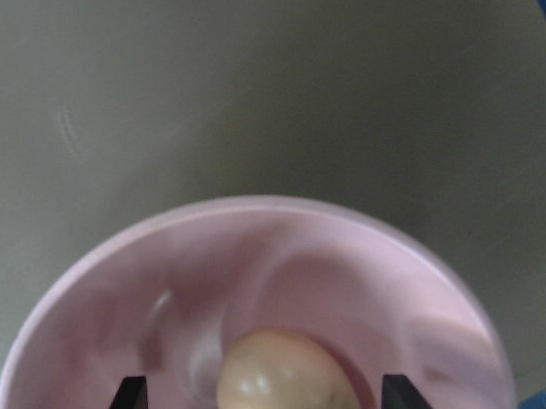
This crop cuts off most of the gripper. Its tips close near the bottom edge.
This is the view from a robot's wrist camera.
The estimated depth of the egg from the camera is 5.4 inches.
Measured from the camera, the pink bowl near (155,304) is 6.8 inches away.
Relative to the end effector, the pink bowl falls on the left.
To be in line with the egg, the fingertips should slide 0.2 inches right.
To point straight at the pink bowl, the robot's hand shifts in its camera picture up.
